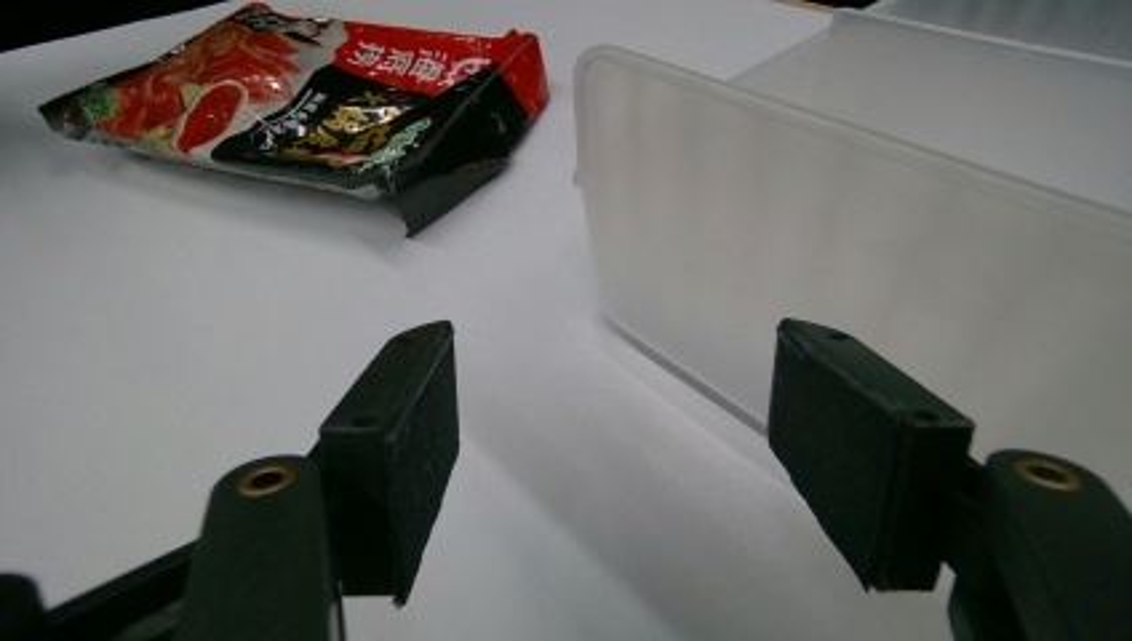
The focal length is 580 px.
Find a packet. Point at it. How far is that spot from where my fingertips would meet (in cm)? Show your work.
Where the fingertips would meet: pixel (611, 353), depth ≈ 11.2 cm
Packet: pixel (305, 92), depth ≈ 27.7 cm
Ahead = object depth − fingertip depth = 27.7 − 11.2 = 16.5 cm
Right of the fingertips ≈ -13.3 cm
Down from the fingertips ≈ -11.6 cm
Distance = √(ahead² + right² + down²) = √(16.5² + (-13.3)² + (-11.6)²) = 24.2 cm
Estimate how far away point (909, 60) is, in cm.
21.6
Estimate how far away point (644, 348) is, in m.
0.183
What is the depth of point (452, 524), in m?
0.144
